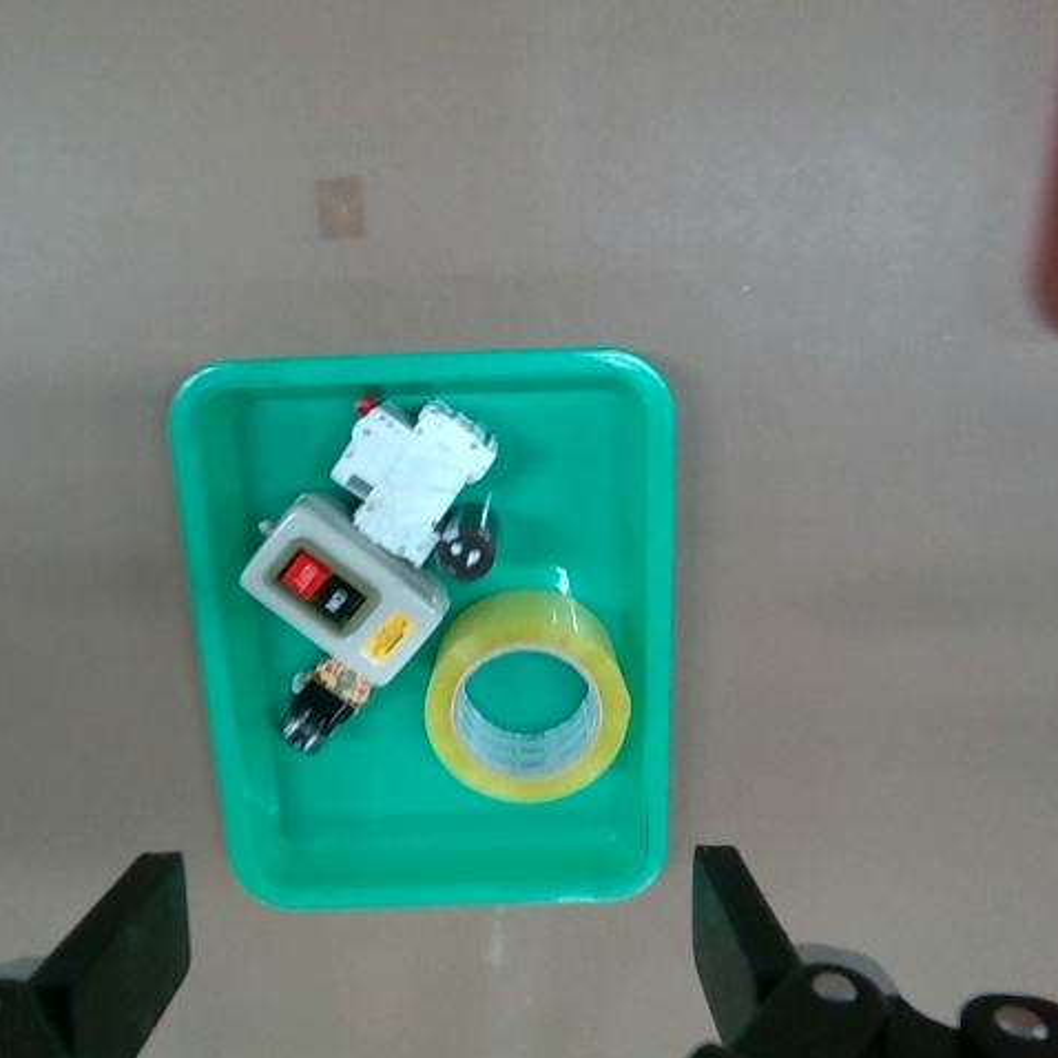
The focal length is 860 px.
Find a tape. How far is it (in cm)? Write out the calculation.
Pixel: (507, 764)
Edges: (527, 592), (527, 802)
Apparent size = 802 - 592 = 210 px
Physical size ≈ 11.7 cm
Distance from the camera = focal length · physical size / apparent size = 860 · 11.7 / 210 = 47.9 cm
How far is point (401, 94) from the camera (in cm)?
42.3
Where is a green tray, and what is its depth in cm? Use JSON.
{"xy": [361, 824], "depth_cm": 54.1}
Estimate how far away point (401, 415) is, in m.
0.449
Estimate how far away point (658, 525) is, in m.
0.456
